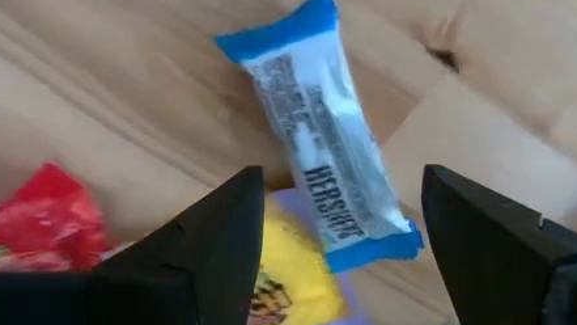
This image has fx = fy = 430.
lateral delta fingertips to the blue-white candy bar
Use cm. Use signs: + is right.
-0.8
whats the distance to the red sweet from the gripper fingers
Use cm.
10.4
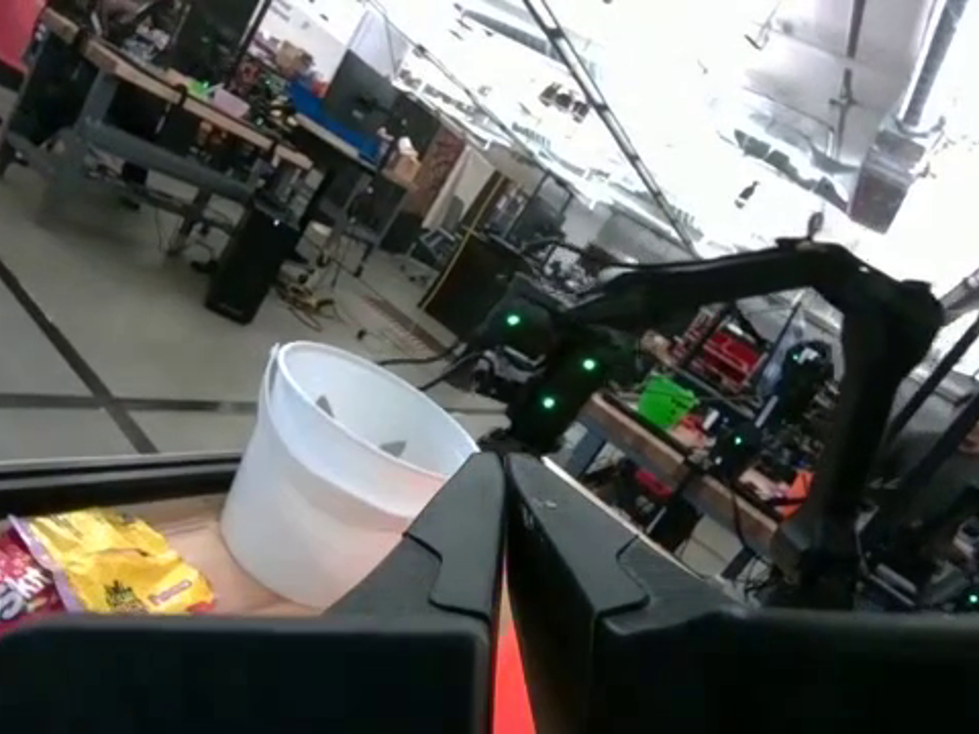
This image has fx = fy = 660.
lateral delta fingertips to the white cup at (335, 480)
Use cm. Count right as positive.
-7.1
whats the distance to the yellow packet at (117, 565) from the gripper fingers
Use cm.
28.1
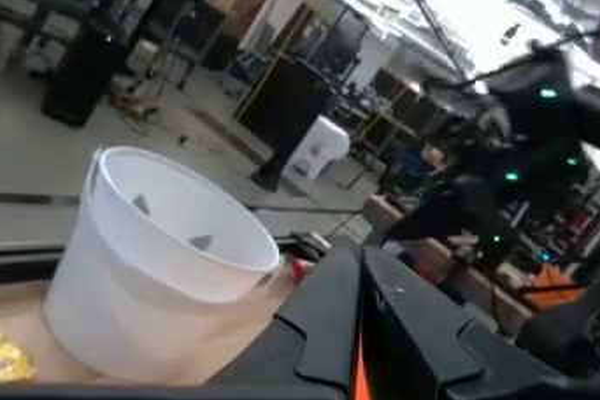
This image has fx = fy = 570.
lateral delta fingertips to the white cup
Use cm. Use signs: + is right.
-10.4
